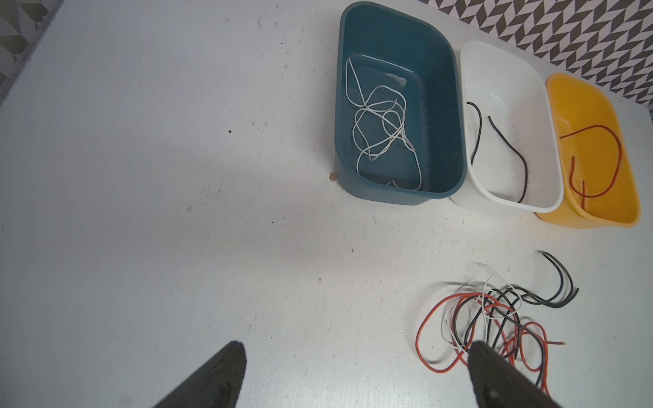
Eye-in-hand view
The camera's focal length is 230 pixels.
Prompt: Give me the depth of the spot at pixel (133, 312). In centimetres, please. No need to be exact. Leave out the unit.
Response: 21

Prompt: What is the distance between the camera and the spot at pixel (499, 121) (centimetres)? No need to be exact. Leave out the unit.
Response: 42

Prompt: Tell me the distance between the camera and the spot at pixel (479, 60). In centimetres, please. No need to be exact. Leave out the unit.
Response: 39

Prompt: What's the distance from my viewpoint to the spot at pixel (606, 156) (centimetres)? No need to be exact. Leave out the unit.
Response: 41

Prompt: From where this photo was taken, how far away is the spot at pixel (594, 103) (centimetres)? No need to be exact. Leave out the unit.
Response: 43

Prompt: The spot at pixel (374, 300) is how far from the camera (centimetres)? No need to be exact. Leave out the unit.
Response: 28

